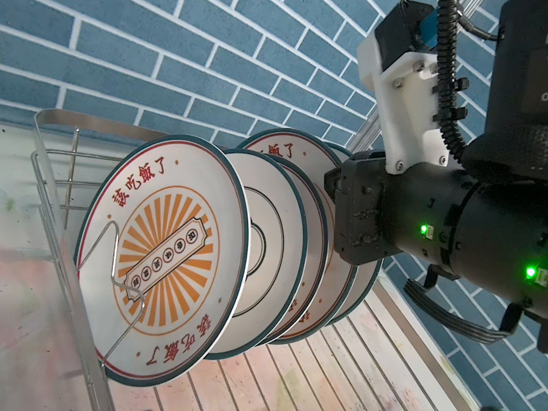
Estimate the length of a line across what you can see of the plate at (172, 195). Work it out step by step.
Physical size ≈ 18.1 cm
Opposite edges: (145, 145), (186, 370)
Size in pixels = √((186 - 145)² + (370 - 145)²) = 229 px
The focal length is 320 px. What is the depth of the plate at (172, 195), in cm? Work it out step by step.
Depth = focal length · physical size / size in pixels = 320 · 18.1 / 229 = 25.3 cm
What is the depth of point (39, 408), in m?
0.231
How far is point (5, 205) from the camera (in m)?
0.311
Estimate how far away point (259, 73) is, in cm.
52.4
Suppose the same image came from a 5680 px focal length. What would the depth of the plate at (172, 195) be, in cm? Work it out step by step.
Depth = focal length · physical size / size in pixels = 5680 · 18.1 / 229 = 448.9 cm
